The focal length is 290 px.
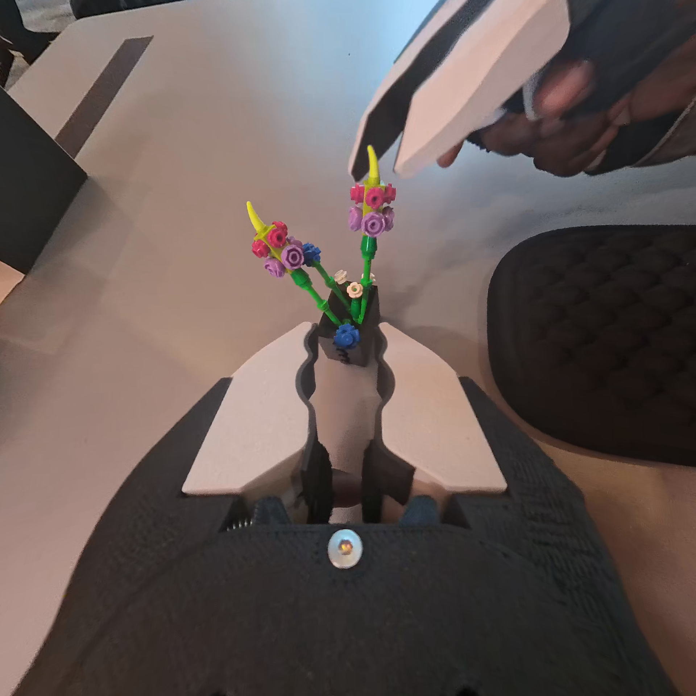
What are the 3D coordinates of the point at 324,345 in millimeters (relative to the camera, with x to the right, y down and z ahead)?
(-13, -1, 161)

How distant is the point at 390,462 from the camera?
2.74 inches

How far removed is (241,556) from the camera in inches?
1.91

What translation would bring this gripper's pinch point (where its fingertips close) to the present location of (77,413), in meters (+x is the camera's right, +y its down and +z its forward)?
(-0.173, 0.052, 0.044)

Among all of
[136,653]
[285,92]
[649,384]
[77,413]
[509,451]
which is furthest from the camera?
[285,92]

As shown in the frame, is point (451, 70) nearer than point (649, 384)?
Yes

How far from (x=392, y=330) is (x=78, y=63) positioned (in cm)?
60.6

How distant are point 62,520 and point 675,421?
306 millimetres

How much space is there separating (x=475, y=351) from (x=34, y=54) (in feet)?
9.42

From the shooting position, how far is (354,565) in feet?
0.16

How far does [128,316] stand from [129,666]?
0.23 metres

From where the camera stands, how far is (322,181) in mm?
239

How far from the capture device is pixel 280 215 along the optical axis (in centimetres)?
23.1

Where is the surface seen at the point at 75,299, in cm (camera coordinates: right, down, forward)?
(-21.1, -3.7, 22.6)

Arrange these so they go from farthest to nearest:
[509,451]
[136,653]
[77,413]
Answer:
1. [77,413]
2. [509,451]
3. [136,653]

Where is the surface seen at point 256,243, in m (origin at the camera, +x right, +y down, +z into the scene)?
(-0.038, -0.044, 0.123)

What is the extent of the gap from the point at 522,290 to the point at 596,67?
8.8cm

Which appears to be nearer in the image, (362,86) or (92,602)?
(92,602)

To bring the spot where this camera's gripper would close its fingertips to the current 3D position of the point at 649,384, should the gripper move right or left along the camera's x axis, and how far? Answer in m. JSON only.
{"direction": "right", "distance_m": 0.135}

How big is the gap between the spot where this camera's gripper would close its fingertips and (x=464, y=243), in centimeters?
11.3

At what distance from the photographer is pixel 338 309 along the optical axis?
151 millimetres

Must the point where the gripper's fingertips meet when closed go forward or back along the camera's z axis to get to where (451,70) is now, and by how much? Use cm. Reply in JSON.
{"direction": "back", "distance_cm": 5.7}

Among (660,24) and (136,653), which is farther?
(660,24)

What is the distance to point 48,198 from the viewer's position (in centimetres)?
25.6

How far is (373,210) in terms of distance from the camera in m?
0.11

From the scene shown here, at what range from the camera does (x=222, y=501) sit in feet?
0.20

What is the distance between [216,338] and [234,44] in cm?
39.6
